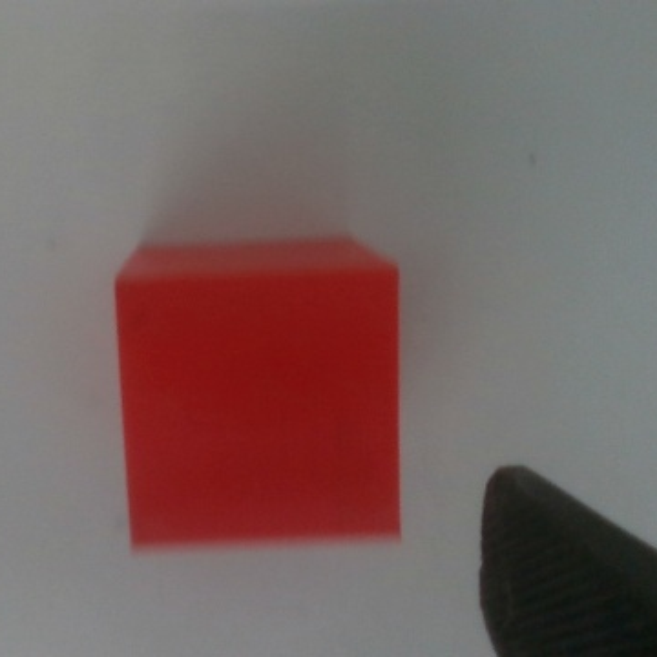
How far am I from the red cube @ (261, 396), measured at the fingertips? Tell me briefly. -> The Euclidean distance from the gripper fingertips to the red cube @ (261, 396) is 2.9cm.
